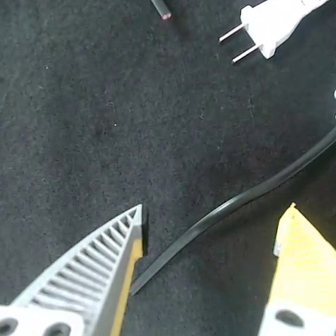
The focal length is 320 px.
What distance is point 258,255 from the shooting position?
14.3 centimetres

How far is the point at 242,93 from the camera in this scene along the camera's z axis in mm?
150

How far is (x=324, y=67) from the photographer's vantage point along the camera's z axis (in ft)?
0.476

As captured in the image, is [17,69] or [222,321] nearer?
[222,321]

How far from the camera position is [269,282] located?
0.141 m

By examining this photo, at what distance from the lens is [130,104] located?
161 millimetres

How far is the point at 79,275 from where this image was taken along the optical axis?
86 millimetres

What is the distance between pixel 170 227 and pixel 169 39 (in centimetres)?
9.2

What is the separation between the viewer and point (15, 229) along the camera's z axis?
0.168 m

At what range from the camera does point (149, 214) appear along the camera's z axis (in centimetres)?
15.0

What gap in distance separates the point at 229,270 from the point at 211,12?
0.123 metres

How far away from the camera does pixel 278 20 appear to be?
142mm

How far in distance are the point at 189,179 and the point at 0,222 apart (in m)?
0.103

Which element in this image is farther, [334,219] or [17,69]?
[17,69]

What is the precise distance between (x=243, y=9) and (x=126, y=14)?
5.8 cm

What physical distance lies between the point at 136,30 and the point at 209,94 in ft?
0.165

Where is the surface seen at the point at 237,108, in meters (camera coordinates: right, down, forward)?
(0.032, -0.028, 0.150)

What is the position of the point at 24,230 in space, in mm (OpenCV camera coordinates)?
(-74, 32, 166)

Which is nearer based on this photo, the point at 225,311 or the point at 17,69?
the point at 225,311

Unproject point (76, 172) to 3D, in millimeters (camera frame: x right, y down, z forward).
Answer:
(-47, 2, 163)

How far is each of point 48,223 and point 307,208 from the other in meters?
0.125
